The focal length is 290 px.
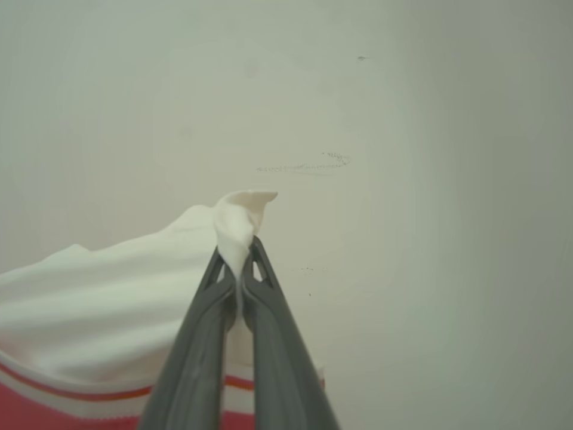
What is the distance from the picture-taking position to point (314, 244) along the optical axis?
317 millimetres

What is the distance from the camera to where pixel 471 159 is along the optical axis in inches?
13.23

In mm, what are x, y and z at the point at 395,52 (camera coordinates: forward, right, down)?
(348, 119, -179)

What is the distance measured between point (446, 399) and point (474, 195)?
214 millimetres

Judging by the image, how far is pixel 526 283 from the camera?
1.055 ft

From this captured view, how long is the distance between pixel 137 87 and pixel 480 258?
1.379ft

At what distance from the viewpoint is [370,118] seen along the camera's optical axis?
13.26 inches

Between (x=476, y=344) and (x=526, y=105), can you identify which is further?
(x=526, y=105)

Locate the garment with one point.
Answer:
(119, 298)

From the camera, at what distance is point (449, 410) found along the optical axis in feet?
0.980

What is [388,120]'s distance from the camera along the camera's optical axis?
1.107 ft

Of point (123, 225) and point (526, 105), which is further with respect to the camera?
point (526, 105)

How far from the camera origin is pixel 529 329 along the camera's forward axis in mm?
315

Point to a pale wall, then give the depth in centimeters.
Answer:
(406, 149), 33.4 centimeters

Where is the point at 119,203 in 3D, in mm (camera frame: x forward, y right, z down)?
(312, -188, -14)

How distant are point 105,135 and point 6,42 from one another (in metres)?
0.195

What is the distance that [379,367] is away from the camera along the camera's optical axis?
0.303 m

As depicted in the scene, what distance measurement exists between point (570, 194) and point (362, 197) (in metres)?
0.222
